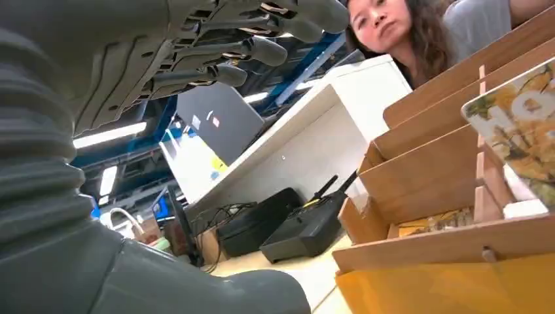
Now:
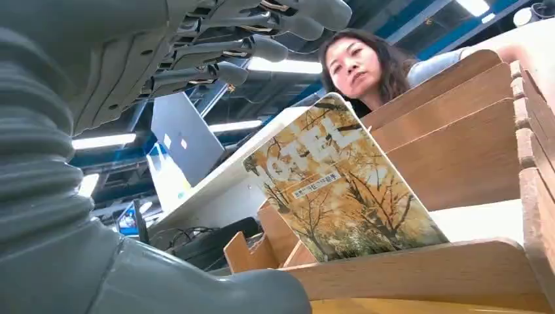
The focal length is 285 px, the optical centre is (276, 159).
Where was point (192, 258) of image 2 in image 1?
[239, 235]
